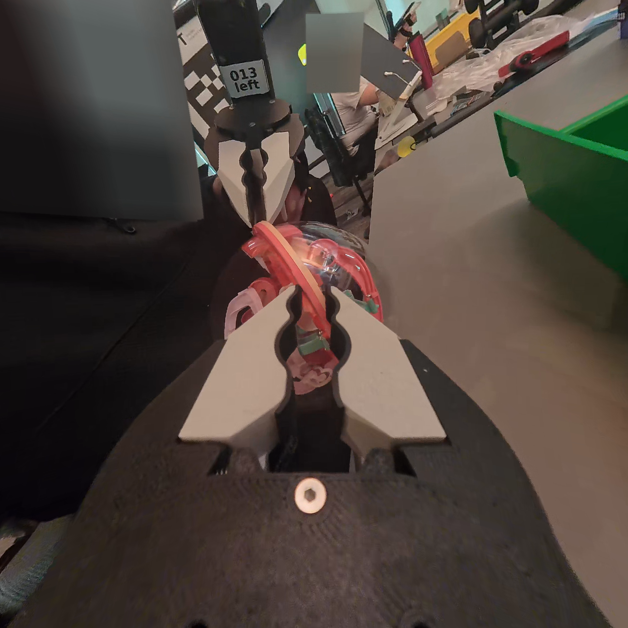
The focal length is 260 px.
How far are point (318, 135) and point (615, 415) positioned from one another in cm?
238.0

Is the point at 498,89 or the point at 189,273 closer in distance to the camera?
the point at 189,273

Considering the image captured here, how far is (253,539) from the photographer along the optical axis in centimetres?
4.4

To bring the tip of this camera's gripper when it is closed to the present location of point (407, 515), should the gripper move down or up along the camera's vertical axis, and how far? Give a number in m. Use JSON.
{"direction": "down", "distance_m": 0.051}

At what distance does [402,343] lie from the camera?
0.094 metres

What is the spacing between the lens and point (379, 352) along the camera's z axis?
0.090 meters

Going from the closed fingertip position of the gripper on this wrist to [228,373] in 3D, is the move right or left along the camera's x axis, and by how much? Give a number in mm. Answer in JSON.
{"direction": "left", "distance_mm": 27}

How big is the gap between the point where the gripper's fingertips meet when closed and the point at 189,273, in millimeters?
161

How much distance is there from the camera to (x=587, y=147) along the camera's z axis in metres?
0.138

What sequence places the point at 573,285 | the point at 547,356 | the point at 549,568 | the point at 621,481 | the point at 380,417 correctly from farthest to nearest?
1. the point at 573,285
2. the point at 547,356
3. the point at 621,481
4. the point at 380,417
5. the point at 549,568

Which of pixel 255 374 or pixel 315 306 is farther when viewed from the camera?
pixel 315 306

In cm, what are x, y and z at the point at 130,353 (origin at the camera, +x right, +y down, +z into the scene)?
(-14.0, 3.0, 20.1)

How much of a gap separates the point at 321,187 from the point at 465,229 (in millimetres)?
1272

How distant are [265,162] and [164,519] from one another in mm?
249

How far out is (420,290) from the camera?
292mm

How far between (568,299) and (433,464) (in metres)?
0.212

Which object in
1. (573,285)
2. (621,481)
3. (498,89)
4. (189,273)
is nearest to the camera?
(621,481)

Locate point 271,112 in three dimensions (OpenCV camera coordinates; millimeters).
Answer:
(-39, -189, 247)

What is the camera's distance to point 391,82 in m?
0.859

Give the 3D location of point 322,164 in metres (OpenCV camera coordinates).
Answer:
(0.164, -2.729, 4.816)

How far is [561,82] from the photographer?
44.8 centimetres

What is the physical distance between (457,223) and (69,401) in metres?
0.421

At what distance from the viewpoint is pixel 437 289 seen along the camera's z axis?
27.6 centimetres

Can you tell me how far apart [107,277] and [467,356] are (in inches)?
11.39

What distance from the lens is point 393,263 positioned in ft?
1.177

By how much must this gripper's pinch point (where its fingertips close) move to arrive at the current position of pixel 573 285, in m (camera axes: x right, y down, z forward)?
(0.193, -0.007, 0.044)

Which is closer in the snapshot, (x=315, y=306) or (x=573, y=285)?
(x=315, y=306)
